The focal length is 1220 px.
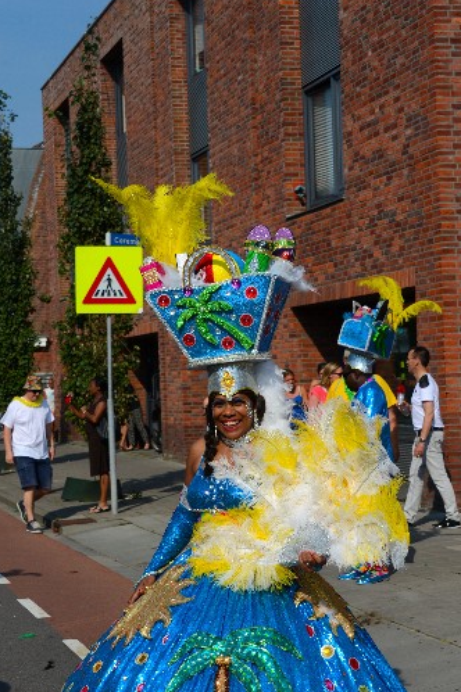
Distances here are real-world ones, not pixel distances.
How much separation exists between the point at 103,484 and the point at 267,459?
39.9ft

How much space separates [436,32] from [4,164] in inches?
543

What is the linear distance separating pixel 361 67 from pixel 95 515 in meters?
6.50

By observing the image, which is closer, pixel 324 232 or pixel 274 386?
pixel 274 386

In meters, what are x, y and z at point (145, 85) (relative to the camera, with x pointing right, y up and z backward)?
(-1.72, 5.23, -24.89)

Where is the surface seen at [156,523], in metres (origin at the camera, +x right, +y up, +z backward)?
(-0.89, -2.13, -14.55)

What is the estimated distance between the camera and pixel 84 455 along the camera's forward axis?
88.8 feet

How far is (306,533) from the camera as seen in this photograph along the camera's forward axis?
4.10 m

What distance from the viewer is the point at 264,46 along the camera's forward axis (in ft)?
59.6

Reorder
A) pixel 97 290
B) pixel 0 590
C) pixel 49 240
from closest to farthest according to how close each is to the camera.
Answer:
pixel 0 590, pixel 97 290, pixel 49 240

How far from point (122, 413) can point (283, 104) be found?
203 inches

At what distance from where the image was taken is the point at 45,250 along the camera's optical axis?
125 feet

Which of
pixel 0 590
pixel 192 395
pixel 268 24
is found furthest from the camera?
pixel 192 395

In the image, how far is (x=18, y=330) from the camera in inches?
960

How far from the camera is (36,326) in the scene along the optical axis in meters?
39.9

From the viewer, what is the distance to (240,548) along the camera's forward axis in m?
4.17

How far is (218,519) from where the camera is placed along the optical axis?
4.34 m

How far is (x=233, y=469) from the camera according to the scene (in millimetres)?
4435

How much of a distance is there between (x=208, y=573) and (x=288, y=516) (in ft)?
1.31

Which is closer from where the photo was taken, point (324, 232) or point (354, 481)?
point (354, 481)

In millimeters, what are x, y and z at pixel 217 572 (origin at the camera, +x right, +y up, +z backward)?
(-46, -786, -4211)

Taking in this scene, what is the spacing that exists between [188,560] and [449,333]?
29.1 ft

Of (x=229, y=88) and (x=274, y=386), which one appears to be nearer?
(x=274, y=386)
